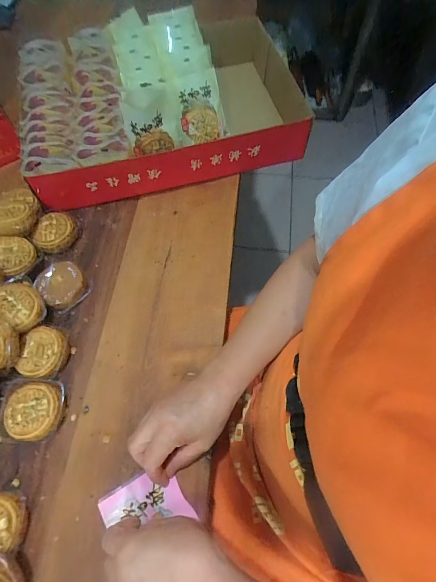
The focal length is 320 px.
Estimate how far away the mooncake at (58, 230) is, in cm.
51.9
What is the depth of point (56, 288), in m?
0.466
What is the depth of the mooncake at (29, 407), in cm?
40.9
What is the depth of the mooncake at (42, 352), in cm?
43.9
